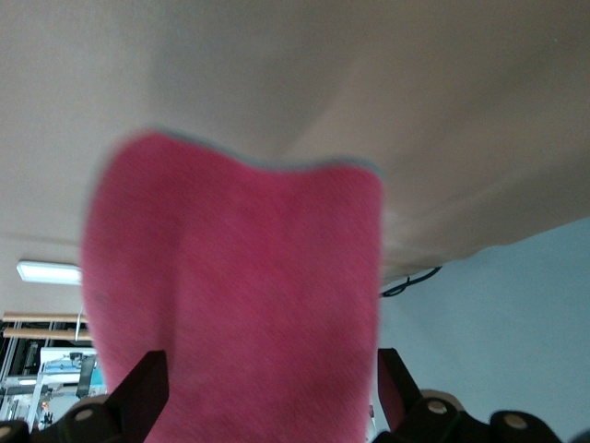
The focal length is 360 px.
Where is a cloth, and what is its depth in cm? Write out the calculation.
Location: (234, 267)
Edge pixels: (83, 283), (378, 296)
Span in the image = √((378 − 83)² + (296 − 283)²) = 295 px
Physical span ≈ 13.7 cm
Depth = focal length × physical span ÷ span in the image = 360 × 13.7 ÷ 295 = 16.7 cm
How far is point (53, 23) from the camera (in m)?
0.257
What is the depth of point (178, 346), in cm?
16.3
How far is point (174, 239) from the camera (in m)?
0.172
